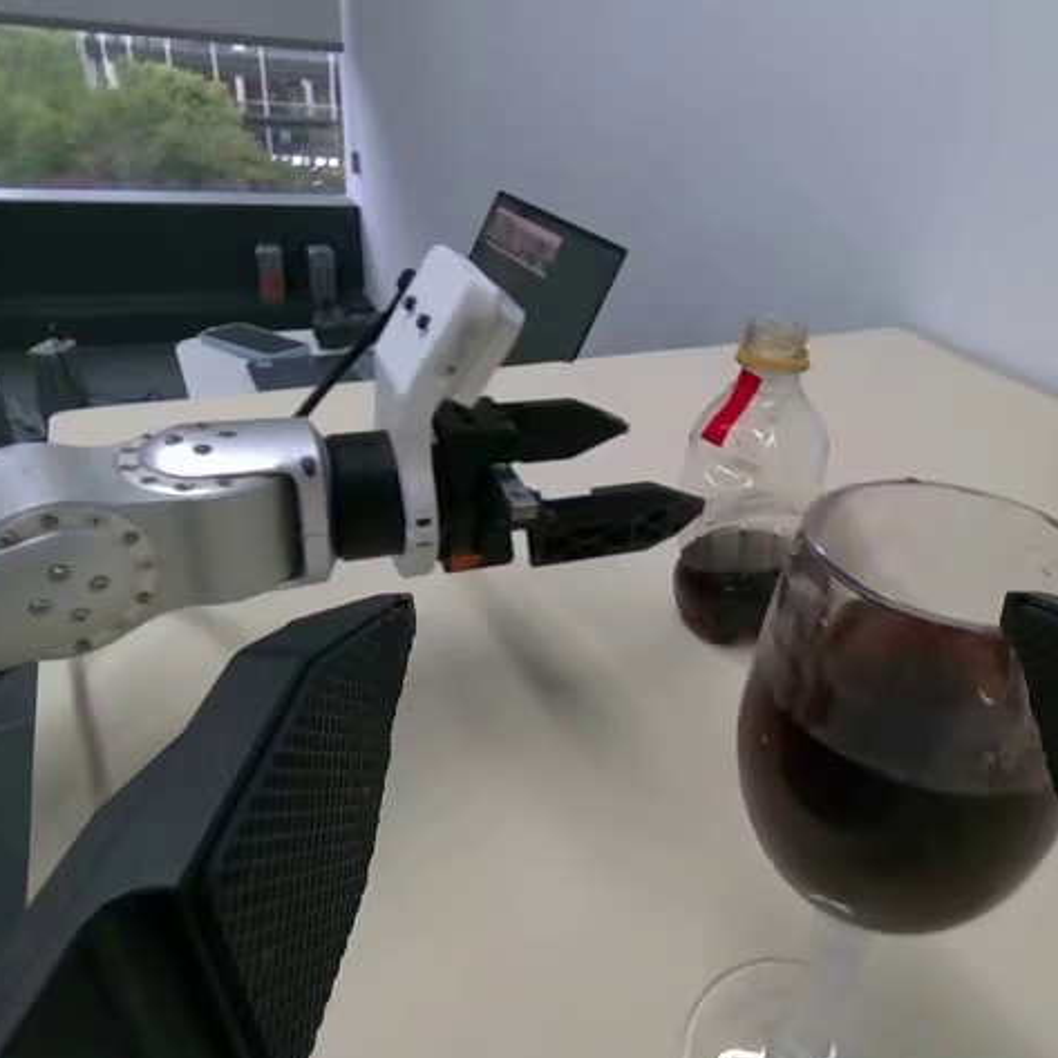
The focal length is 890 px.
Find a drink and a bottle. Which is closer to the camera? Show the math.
Drink: at (895, 806), depth ≈ 16.2 cm
Bottle: at (757, 452), depth ≈ 36.0 cm
Compare the depths: 16.2 < 36.0
Closer: drink
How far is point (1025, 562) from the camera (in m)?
0.182
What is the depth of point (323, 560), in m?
0.309
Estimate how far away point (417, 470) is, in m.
0.304
